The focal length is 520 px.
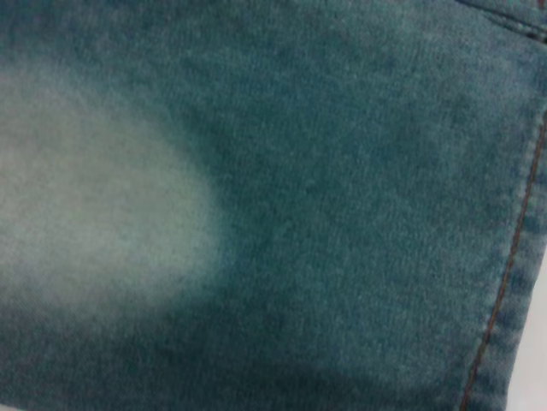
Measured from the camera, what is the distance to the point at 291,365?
19.7cm

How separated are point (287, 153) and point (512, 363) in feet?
0.391

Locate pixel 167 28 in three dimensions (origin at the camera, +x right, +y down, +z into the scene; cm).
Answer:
(-4.9, -7.8, 22.8)

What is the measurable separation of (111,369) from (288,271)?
3.00 inches

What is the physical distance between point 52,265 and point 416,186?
0.491 ft

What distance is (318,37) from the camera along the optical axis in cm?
22.3

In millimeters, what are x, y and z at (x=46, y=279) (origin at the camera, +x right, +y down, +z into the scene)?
(-91, 29, 205)

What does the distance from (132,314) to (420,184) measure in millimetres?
126

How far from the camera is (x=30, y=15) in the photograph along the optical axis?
0.231 metres

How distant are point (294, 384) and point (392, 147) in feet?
0.337

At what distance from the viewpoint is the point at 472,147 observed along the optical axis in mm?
216

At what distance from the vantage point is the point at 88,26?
0.754 feet

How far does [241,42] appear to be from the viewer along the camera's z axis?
22.5 cm

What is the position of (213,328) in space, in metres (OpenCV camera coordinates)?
(-0.026, 0.047, 0.200)

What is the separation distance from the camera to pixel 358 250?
8.17 inches

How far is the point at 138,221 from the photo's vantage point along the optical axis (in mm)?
211

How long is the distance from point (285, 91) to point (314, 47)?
0.074ft

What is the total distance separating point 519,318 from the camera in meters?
0.201
